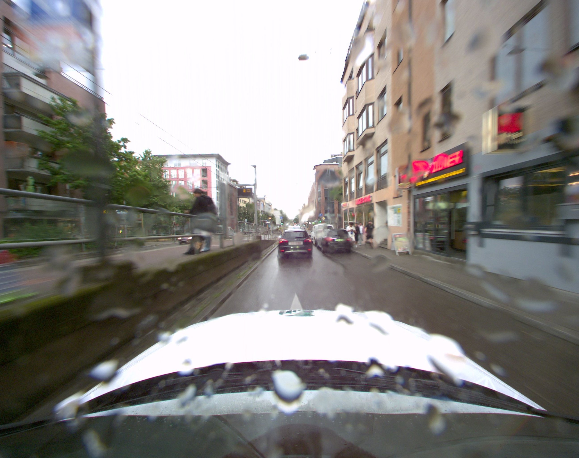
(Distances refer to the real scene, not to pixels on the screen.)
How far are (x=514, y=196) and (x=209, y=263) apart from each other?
791 centimetres

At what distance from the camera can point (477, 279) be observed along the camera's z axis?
5.45m

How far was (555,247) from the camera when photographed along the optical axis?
457cm

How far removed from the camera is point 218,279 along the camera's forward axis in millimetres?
5965

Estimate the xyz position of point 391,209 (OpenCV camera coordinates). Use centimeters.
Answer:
(559, -103, 1239)

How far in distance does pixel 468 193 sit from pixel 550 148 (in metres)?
2.83

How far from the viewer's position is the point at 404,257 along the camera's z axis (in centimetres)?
924

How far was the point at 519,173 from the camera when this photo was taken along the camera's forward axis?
5301 mm

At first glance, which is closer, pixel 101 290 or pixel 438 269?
pixel 101 290

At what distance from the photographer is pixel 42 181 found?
720 inches

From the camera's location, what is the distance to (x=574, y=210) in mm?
4140

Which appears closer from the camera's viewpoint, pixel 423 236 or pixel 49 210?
pixel 423 236

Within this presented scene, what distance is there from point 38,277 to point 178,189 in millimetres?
62188

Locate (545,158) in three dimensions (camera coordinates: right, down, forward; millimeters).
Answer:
(5436, -1474, 4669)

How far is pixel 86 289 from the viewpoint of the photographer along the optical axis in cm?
216

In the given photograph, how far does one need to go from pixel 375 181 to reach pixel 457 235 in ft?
21.8

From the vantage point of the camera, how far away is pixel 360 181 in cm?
1899

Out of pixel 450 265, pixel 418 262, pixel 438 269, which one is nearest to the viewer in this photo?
pixel 438 269

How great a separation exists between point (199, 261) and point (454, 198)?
36.4ft

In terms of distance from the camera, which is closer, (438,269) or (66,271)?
(66,271)

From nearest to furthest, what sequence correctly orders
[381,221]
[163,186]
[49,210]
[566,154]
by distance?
[566,154], [381,221], [49,210], [163,186]

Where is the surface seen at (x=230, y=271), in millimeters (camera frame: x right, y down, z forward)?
(-2076, 1411, 7156)

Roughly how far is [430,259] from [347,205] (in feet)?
47.2
